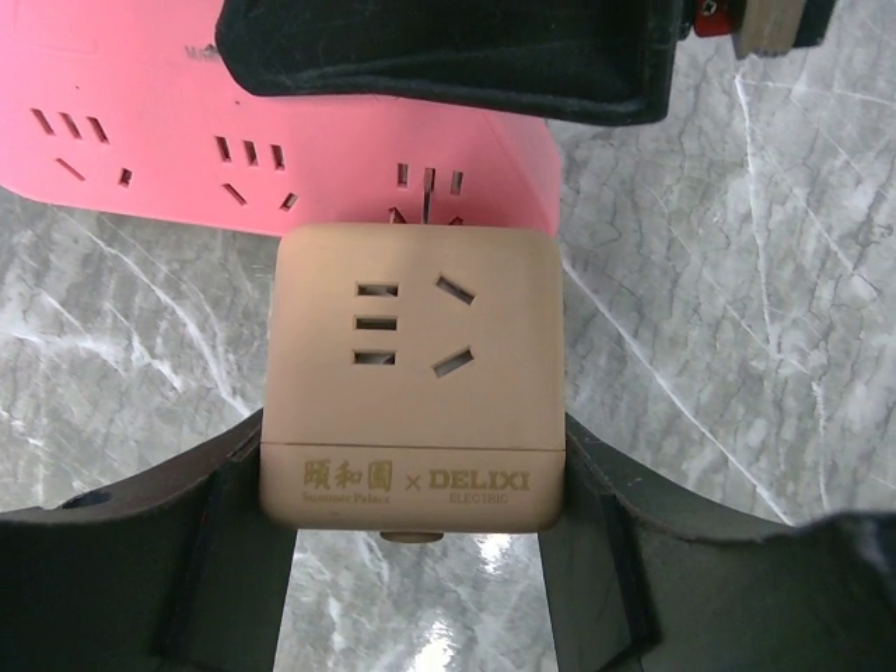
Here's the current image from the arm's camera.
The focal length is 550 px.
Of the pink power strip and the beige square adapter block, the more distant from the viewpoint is the pink power strip.
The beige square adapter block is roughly 5.2 cm across.
